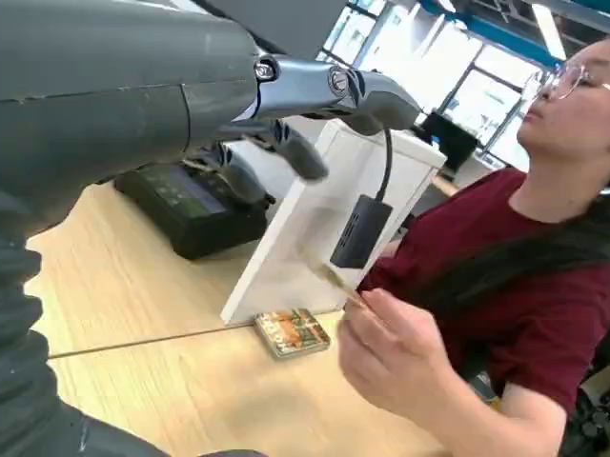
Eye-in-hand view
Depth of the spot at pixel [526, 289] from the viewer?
Roughly 590 mm.
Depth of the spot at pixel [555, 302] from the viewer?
Roughly 558 mm.
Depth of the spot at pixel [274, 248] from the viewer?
Roughly 437 mm.
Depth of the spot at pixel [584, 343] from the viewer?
Roughly 517 mm.
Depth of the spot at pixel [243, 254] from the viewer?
Roughly 652 mm.
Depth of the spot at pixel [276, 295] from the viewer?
Roughly 500 mm.
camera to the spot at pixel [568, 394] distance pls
Roughly 475 mm.
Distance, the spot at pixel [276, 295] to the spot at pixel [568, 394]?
Roughly 373 mm.
